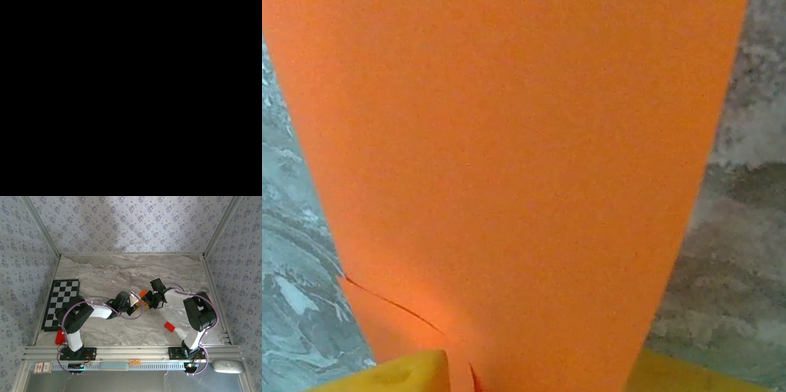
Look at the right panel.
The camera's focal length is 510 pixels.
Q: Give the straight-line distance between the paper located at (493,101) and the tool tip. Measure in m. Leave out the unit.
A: 0.050
